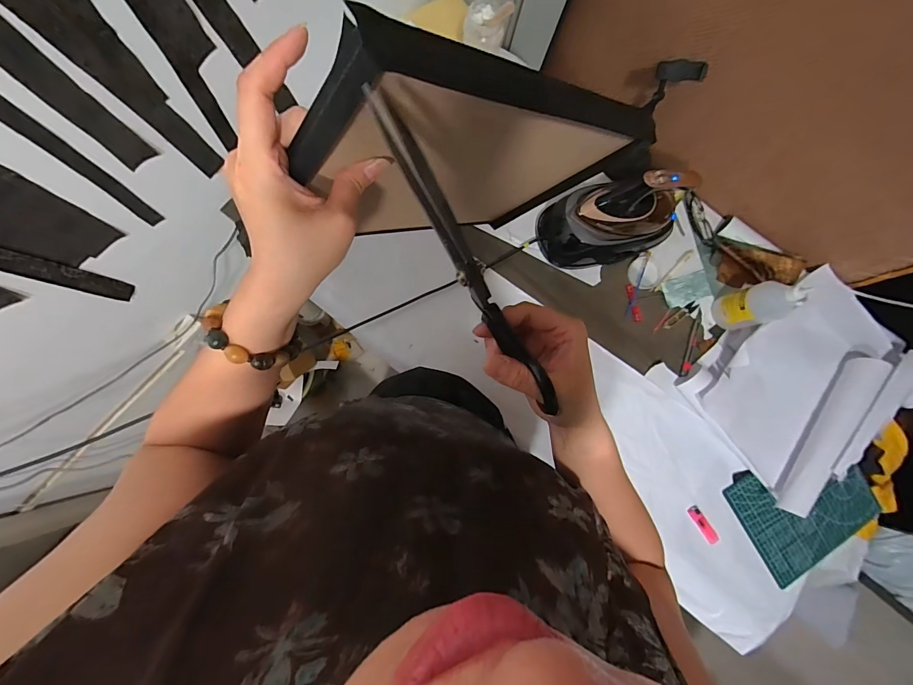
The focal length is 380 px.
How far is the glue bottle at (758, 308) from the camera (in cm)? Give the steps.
Edge pixels: (713, 318), (806, 290)
Actual span parallel to the image plane ~ 19.6 cm
Span in pixels = sqrt((806 - 713)**2 + (318 - 290)**2) = 97 px
Distance from the camera = focal length * actual span / span in pixels = 380 * 19.6 / 97 = 76.8 cm
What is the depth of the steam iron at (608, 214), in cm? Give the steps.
Edge pixels: (535, 224), (698, 182)
Actual span parallel to the image plane ~ 33.4 cm
Span in pixels = sqrt((698 - 535)**2 + (224 - 182)**2) = 168 px
Distance from the camera = focal length * actual span / span in pixels = 380 * 33.4 / 168 = 75.5 cm
